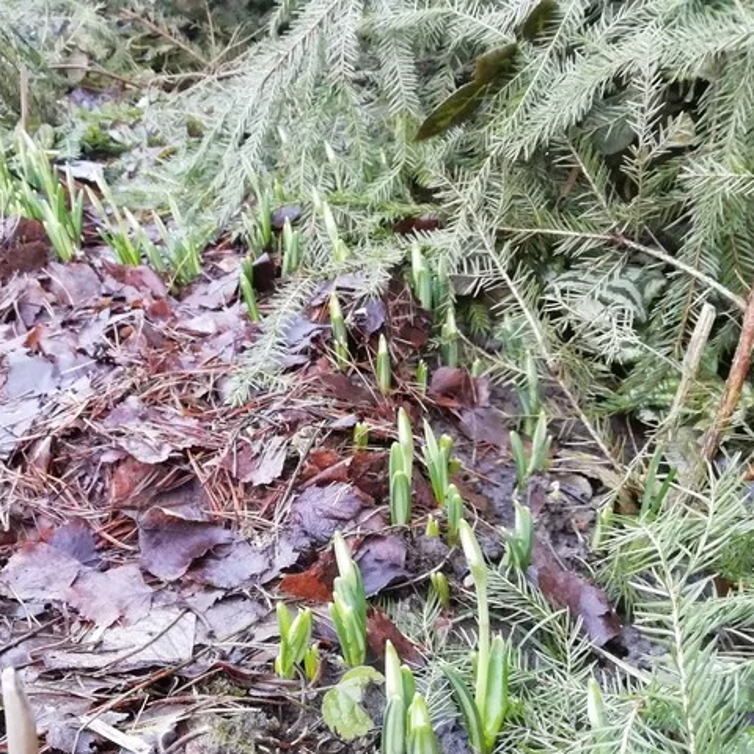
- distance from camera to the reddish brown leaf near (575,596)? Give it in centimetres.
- Close to 68.3 cm.
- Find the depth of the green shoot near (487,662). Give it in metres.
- That's 0.564 m.
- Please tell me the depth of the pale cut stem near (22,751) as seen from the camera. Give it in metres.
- Looks like 0.398 m.
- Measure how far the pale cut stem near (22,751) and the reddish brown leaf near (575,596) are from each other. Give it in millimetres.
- 428 mm
